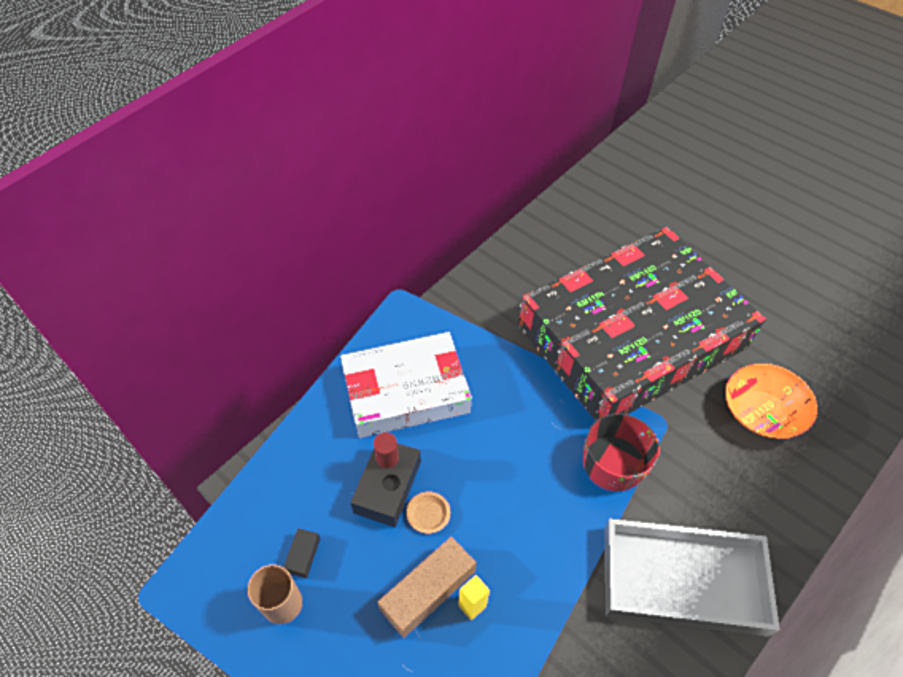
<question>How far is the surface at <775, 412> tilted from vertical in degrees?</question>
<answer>90</answer>
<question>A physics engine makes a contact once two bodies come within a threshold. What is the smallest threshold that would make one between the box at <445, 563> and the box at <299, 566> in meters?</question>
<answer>0.095</answer>
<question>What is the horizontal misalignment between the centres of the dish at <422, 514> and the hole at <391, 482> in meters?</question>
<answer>0.052</answer>
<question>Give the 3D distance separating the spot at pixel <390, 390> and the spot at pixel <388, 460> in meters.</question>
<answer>0.112</answer>
